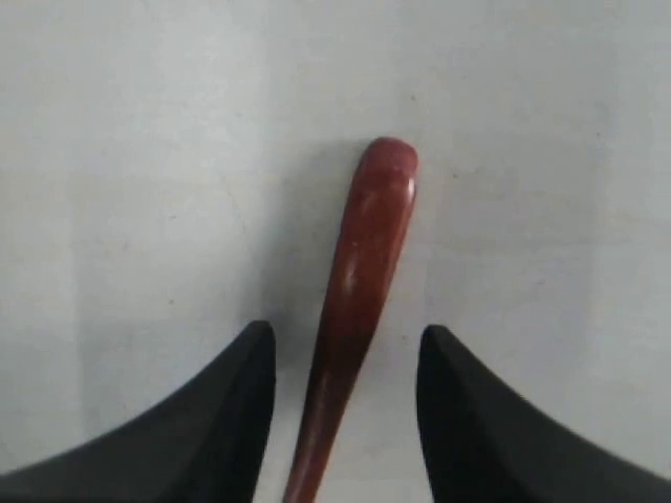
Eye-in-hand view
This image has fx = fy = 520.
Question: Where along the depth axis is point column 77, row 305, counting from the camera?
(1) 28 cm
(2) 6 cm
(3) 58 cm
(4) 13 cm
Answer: (4)

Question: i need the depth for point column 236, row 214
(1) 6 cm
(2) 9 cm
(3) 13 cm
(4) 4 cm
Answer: (3)

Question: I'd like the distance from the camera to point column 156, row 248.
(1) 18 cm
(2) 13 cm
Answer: (2)

